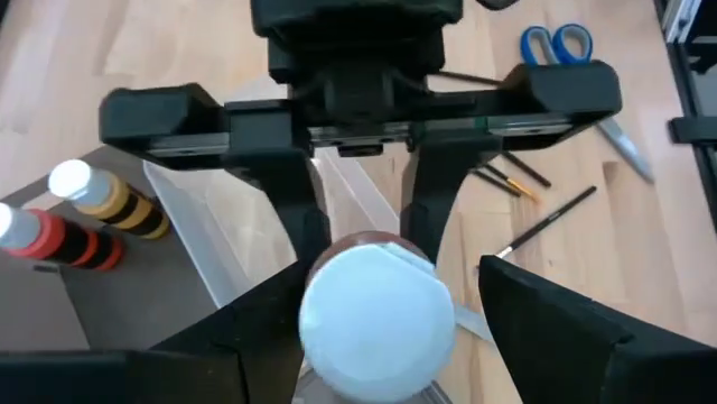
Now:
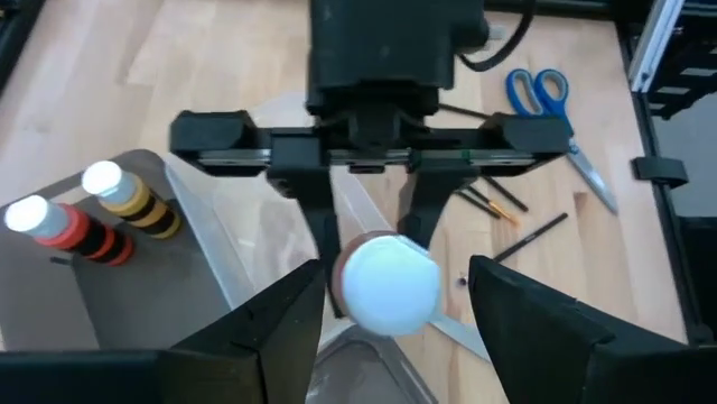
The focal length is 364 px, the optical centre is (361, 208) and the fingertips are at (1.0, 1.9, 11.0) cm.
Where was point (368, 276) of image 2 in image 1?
[343, 298]
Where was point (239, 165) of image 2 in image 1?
[200, 154]
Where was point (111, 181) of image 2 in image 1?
[80, 182]
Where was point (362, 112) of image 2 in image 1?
[340, 73]
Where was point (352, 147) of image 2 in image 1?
[336, 122]
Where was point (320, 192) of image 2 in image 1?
[296, 182]
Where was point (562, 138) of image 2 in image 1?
[612, 91]
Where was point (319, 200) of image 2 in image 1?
[295, 193]
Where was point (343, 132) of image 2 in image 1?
[320, 103]
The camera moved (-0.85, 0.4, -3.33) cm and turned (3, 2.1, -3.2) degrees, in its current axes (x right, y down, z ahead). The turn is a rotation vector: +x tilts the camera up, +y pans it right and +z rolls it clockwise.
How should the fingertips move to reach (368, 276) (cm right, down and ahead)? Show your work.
Match in image 1: (343, 298)
Lens distortion: small
Corrected for the turn = (343, 298) rotated by (-3, -2.1, 3.2) degrees = (324, 317)
Disparity in x = 324 - 368 = -44 px
Pixels from centre = 324 - 361 = -37 px
Depth = (focal length * move right - pixels from centre * move ahead) / disparity = (364 * (-0.85) - (-37) * (-3.33)) / (-44) = (-309.4 - 123.21) / (-44) = -432.61 / (-44) = 9.8 cm
Right of the camera = (x - centre x) * depth / focal length = (368 - 361) * 9.8 / 364 = 0.2 cm
Down from the camera = (y - centre y) * depth / focal length = (276 - 208) * 9.8 / 364 = 1.8 cm
Offset = (right, down, depth) - fingertips = (0.2, 1.8, 9.8) - (1.0, 1.9, 11.0) = (-0.8, -0.1, -1.2) cm
Between the fingers? yes
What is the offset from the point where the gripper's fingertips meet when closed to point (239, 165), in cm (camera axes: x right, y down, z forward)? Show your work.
Match in image 1: (200, 154)
Lens distortion: small
Corrected for the turn = (200, 154) rotated by (-3, -2.1, 3.2) degrees = (188, 163)
Disparity in x = 188 - 239 = -51 px
Pixels from centre = 188 - 361 = -173 px
Depth = (focal length * move right - pixels from centre * move ahead) / disparity = (364 * (-0.85) - (-173) * (-3.33)) / (-51) = (-309.4 - 576.09) / (-51) = -885.49 / (-51) = 17.4 cm
Right of the camera = (x - centre x) * depth / focal length = (239 - 361) * 17.4 / 364 = -5.8 cm
Down from the camera = (y - centre y) * depth / focal length = (165 - 208) * 17.4 / 364 = -2.1 cm
Offset = (right, down, depth) - fingertips = (-5.8, -2.1, 17.4) - (1.0, 1.9, 11.0) = (-6.8, -4.0, 6.4) cm
Between the fingers? no
